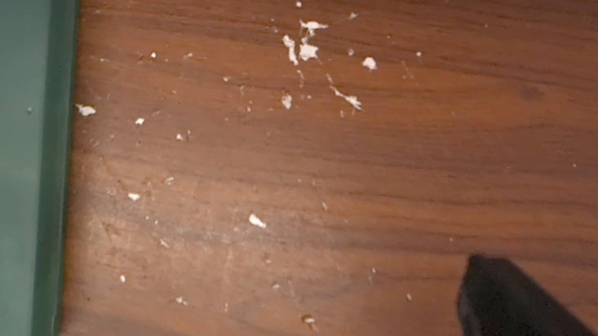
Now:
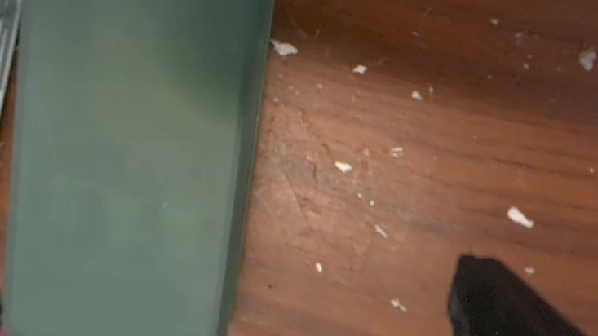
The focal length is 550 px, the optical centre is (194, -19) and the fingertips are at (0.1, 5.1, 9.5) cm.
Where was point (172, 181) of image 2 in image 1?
out of view
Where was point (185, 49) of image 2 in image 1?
[3, 116]
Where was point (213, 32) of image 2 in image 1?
[22, 101]
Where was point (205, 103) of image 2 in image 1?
[19, 155]
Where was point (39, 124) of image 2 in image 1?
out of view
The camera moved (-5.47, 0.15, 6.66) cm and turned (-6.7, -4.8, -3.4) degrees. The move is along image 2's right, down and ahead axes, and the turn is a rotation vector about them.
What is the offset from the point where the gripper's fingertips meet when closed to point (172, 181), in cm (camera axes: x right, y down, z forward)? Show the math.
Same point in image 1: out of view, so can't triangulate
Estimated depth ≈ 15.2 cm
Right of the camera ≈ -0.6 cm
Down from the camera ≈ 5.2 cm
Offset = (right, down, depth) − fingertips = (-0.6, 5.2, 15.2) − (0.1, 5.1, 9.5) = (-0.7, 0.1, 5.7) cm
Between the fingers? no
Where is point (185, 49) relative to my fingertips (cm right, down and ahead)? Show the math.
Same point in image 1: (3, 116)
Lens distortion: small
Without the rotation = (3, 116) rotated by (6.7, 4.8, 3.4) degrees = (51, 37)
Disparity in x = 51 − 185 = -134 px
Pixels from centre = 51 − 194 = -143 px
Depth = (focal length × move right − pixels from centre × move ahead) / disparity = (550 × (-5.47) − (-143) × 6.66) / (-134) = (-3008.5 − (-952.38)) / (-134) = -2056.12 / (-134) = 15.3 cm
Right of the camera = (x − centre x) × depth / focal length = (185 − 194) × 15.3 / 550 = -0.3 cm
Down from the camera = (y − centre y) × depth / focal length = (49 − (-19)) × 15.3 / 550 = 1.9 cm
Offset = (right, down, depth) − fingertips = (-0.3, 1.9, 15.3) − (0.1, 5.1, 9.5) = (-0.4, -3.2, 5.8) cm
Between the fingers? no
